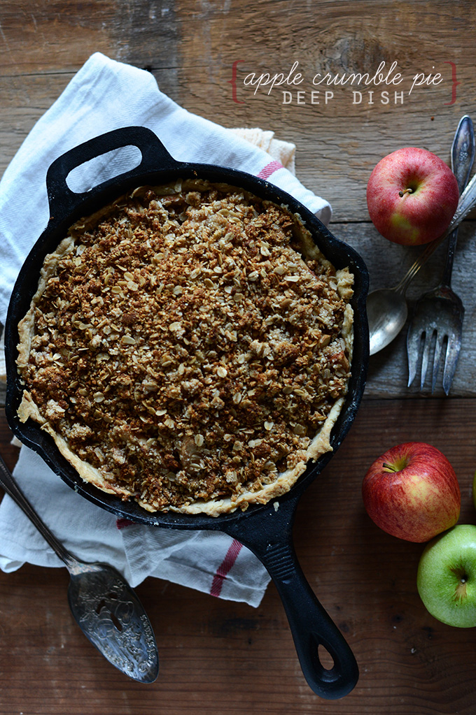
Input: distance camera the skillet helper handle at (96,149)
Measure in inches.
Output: It's 23.4 in away.
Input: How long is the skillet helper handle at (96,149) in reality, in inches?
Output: It comes to about 3.5 in.
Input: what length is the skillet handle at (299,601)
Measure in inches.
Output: Maybe 5.5 in.
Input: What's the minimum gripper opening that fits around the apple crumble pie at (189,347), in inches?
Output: It's about 9.6 in across.
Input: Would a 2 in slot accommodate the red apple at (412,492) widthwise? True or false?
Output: false
